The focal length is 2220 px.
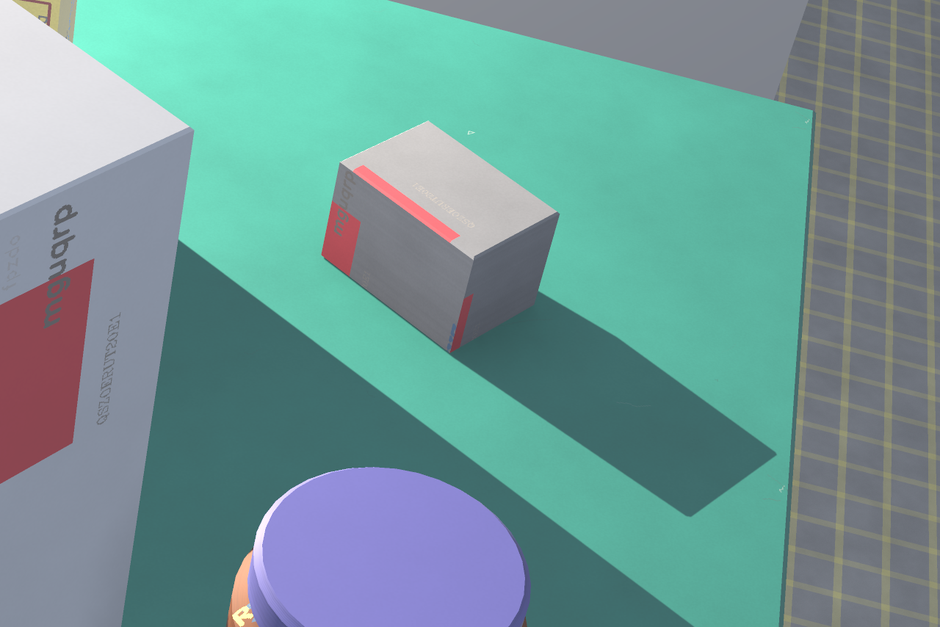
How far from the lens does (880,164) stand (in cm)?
246.2

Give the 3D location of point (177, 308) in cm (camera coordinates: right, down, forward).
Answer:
(-10.1, -0.2, 77.0)

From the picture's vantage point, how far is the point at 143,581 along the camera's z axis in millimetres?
671

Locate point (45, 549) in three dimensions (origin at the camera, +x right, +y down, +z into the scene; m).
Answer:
(-0.102, 0.057, 0.535)

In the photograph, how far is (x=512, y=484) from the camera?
736 millimetres

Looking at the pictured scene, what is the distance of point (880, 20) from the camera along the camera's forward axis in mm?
2707

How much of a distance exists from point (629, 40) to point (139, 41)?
1.273 feet

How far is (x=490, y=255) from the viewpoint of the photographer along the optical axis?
760mm

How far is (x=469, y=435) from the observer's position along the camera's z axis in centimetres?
75.0

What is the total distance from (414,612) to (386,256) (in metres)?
0.247

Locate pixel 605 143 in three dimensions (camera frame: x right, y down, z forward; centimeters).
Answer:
(5.5, -6.9, 90.0)

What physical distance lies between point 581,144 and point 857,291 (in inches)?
55.98

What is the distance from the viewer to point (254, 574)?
0.559m

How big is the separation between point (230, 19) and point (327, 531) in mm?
391

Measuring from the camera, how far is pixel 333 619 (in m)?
0.548

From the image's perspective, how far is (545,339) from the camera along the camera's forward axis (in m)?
0.797

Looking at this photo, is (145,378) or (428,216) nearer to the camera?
(145,378)

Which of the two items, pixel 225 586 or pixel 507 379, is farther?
pixel 507 379

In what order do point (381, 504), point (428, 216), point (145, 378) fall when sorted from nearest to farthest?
point (145, 378), point (381, 504), point (428, 216)

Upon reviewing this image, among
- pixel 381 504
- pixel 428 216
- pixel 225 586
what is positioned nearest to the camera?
pixel 381 504

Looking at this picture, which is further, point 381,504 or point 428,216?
point 428,216

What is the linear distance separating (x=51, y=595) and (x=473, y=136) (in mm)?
378

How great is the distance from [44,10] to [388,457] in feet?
0.598
